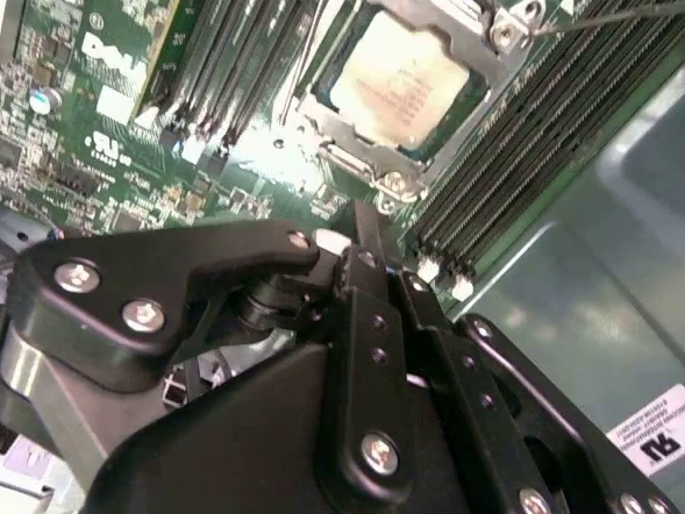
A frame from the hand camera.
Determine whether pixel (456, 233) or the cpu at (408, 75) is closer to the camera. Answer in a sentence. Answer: It's the cpu at (408, 75).
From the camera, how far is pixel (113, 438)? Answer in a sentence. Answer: I'd say 6.1 centimetres.
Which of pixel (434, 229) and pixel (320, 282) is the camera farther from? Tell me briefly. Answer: Pixel (434, 229), I'd say.
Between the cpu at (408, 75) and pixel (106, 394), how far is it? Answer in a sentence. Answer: It's about 15.5 centimetres.
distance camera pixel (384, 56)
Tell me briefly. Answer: 17.3 centimetres, roughly.
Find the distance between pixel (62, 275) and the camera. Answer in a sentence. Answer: The camera is 6.6 centimetres from pixel (62, 275).
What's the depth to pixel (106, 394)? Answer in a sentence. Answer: I'd say 6.6 centimetres.
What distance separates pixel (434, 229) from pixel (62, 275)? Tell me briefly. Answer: Straight line: 17.7 centimetres.
